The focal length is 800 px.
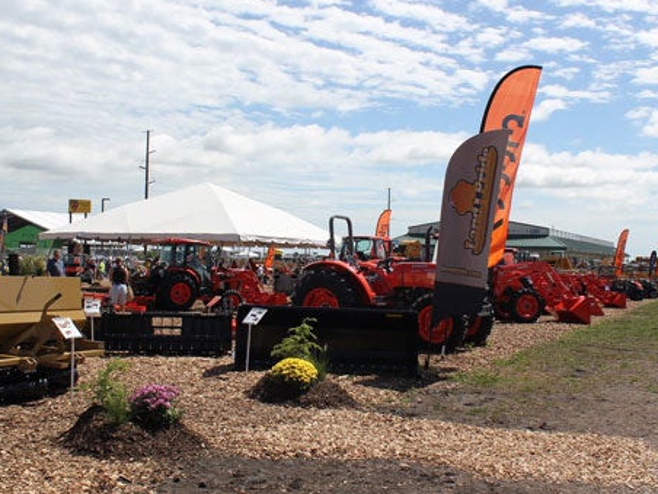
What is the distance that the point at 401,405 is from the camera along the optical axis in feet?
28.4

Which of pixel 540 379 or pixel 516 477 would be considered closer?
pixel 516 477

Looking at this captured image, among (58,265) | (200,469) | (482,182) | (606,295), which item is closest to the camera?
(200,469)

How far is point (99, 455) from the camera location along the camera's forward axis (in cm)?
602

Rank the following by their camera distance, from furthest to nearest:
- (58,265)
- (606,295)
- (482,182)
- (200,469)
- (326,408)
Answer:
(606,295) → (58,265) → (482,182) → (326,408) → (200,469)

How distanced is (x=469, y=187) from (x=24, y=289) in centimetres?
551

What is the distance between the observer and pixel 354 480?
5774mm

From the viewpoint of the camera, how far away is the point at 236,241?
61.7ft

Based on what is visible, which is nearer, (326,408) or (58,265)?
(326,408)

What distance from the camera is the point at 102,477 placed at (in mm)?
5551

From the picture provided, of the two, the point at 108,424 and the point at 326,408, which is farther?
the point at 326,408

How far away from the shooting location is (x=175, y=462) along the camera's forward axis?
6015 mm

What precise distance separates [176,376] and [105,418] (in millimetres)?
3697

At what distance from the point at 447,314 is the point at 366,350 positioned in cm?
122

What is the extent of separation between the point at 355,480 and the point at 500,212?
7335 millimetres

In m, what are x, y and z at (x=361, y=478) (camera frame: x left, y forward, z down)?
(-0.24, 5.81, 1.69)

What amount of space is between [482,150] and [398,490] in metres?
5.61

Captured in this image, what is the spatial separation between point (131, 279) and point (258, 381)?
16149 mm

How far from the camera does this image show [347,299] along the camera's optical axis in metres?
12.5

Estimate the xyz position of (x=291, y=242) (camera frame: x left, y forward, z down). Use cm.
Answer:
(96, 2050, -11)

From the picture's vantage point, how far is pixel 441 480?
5.85m

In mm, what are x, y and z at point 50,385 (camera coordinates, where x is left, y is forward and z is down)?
(3066, 8724, 1521)

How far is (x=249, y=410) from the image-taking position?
317 inches
